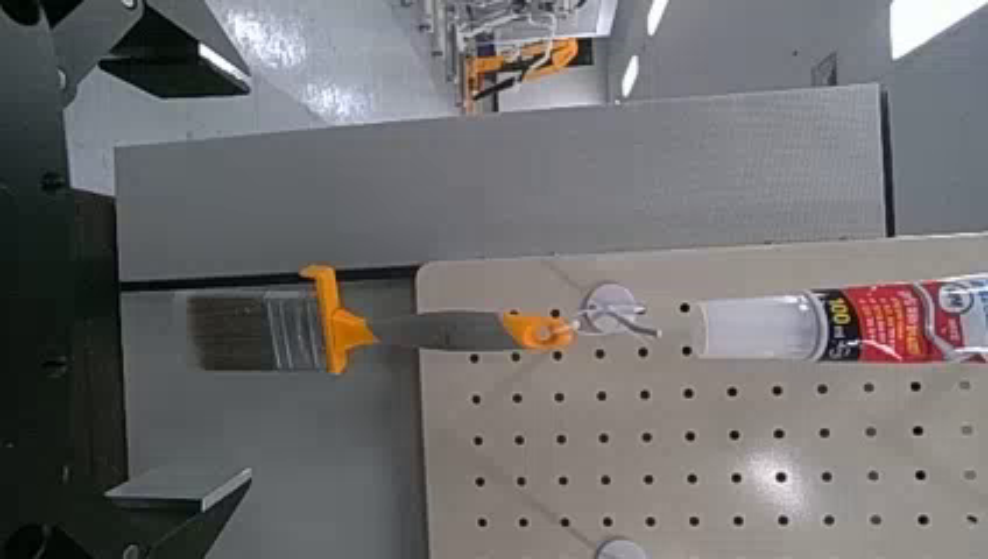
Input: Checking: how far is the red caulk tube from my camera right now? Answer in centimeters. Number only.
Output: 24.0
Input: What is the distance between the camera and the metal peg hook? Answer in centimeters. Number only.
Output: 33.1
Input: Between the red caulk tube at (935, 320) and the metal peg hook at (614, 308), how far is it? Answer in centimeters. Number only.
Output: 16.2
